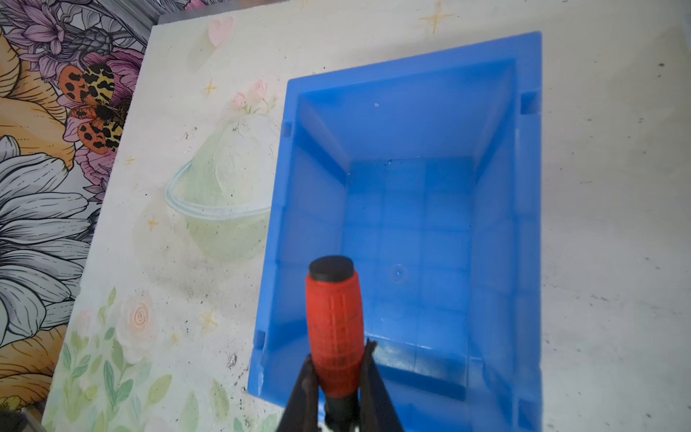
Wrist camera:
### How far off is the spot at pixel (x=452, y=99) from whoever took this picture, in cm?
16.4 cm

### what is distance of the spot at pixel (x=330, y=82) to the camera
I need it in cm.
16.9 cm

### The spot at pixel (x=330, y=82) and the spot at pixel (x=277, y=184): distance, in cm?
7.6 cm

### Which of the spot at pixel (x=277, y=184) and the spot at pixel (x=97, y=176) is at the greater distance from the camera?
The spot at pixel (x=97, y=176)

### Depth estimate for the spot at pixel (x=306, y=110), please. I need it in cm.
18.4 cm

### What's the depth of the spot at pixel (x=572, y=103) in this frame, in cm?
21.0 cm

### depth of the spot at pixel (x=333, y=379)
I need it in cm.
7.7 cm

